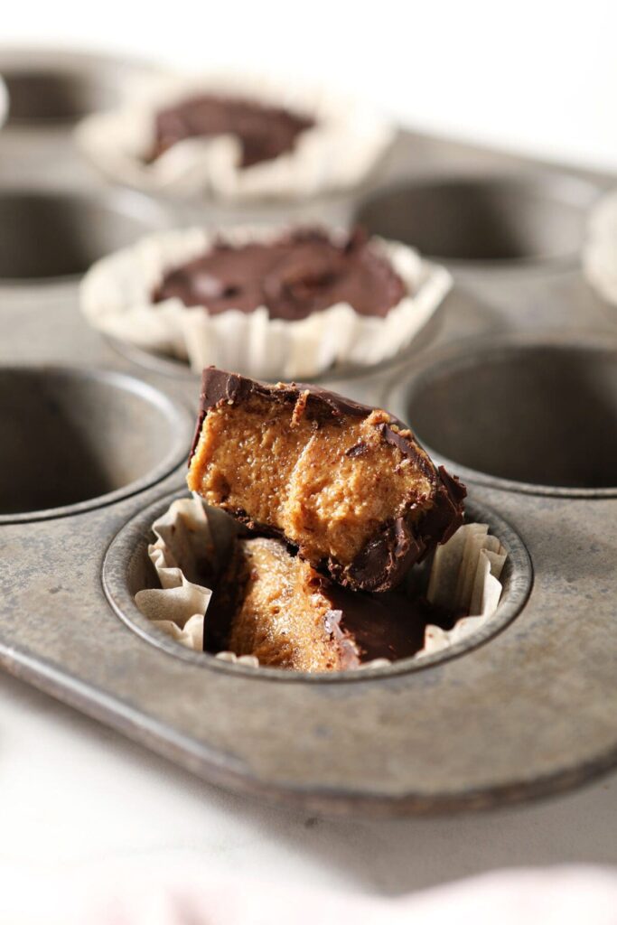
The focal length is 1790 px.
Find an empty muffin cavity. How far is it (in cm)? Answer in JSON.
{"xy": [485, 217], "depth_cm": 50.0}
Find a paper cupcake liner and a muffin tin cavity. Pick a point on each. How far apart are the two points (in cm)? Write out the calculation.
Paper cupcake liner: at (216, 535), depth ≈ 32.5 cm
Muffin tin cavity: at (144, 574), depth ≈ 31.4 cm
Difference across the image ≈ 1.4 cm
Depth difference = 32.5 - 31.4 = 1.1 cm
Straight-line distance = √(difference across the image² + depth difference²) = √(1.4² + 1.1²) = 1.8 cm
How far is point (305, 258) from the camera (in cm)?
40.6
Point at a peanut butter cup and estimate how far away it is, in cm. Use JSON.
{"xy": [321, 478], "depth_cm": 29.8}
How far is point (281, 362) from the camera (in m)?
0.38
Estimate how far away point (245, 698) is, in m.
0.27
